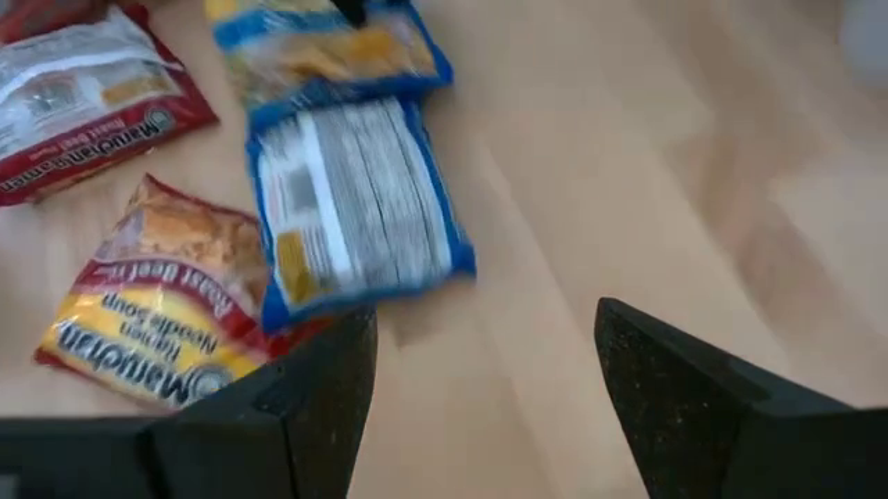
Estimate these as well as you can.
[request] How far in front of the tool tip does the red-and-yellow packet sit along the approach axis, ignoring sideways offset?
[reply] That'd be 4 in.
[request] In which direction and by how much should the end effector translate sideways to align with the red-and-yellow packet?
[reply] Close to 6 in left.
